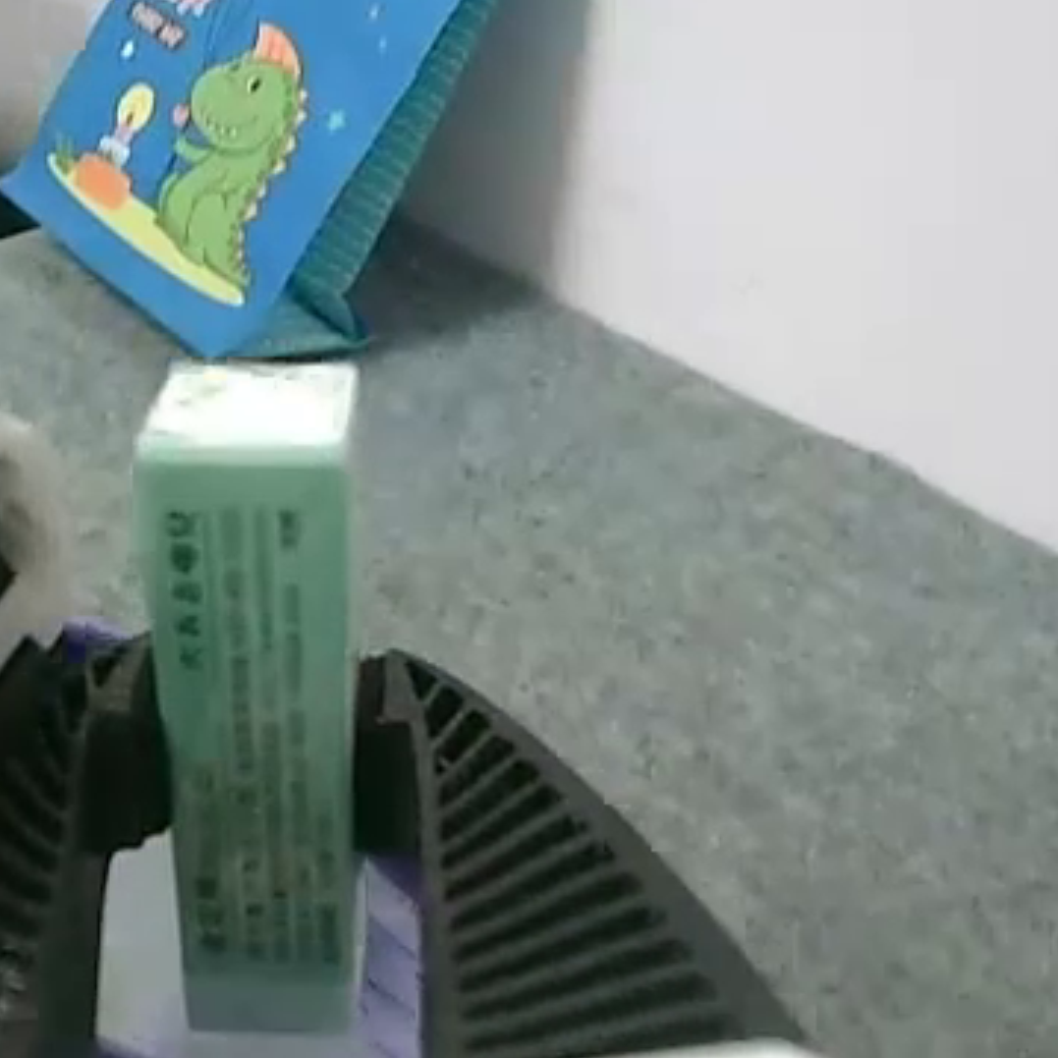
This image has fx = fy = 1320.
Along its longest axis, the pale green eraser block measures 6.2 centimeters.
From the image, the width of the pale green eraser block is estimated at 1.7 centimeters.
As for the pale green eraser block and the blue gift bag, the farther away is the blue gift bag.
